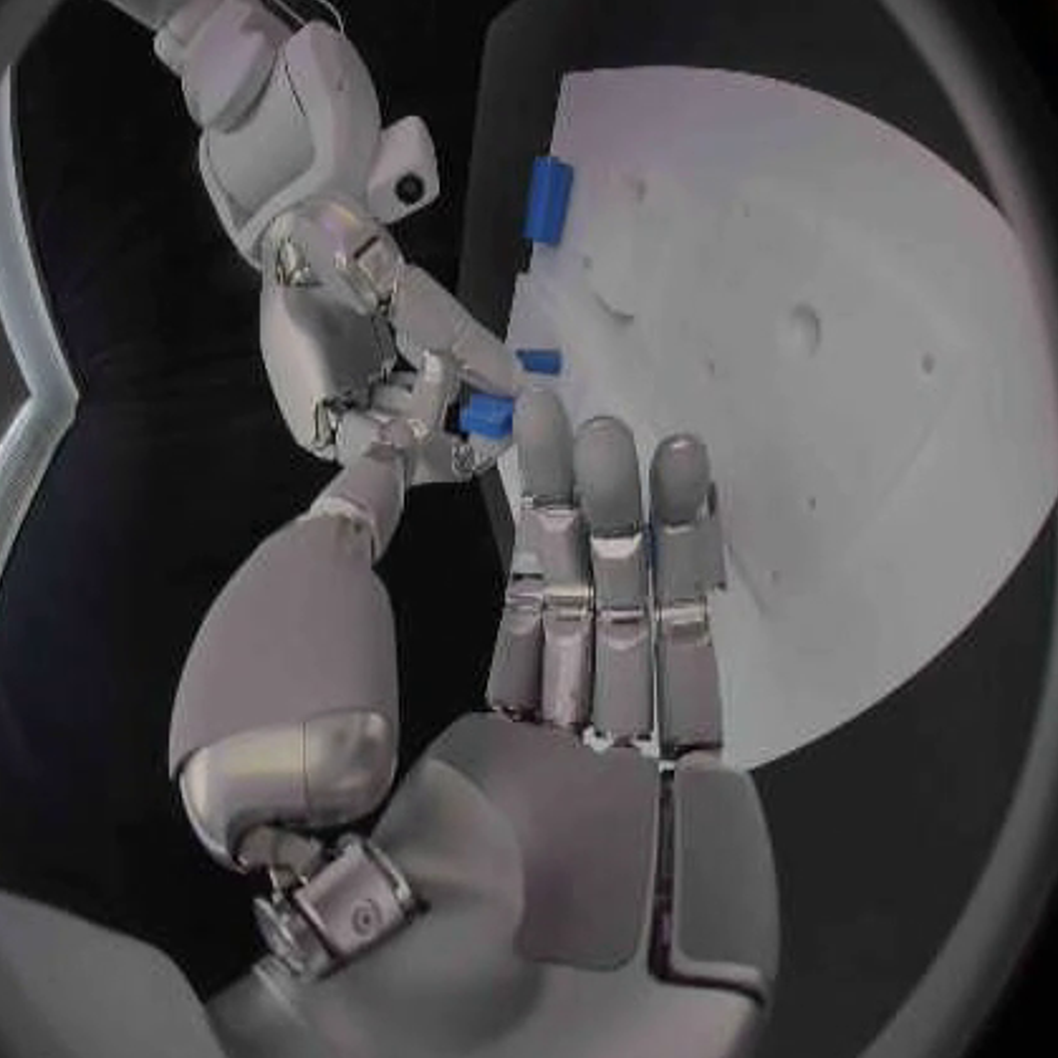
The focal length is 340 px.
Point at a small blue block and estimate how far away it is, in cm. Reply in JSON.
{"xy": [549, 178], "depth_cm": 20.4}
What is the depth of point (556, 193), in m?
0.213
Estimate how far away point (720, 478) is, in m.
0.134
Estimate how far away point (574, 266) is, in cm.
22.8
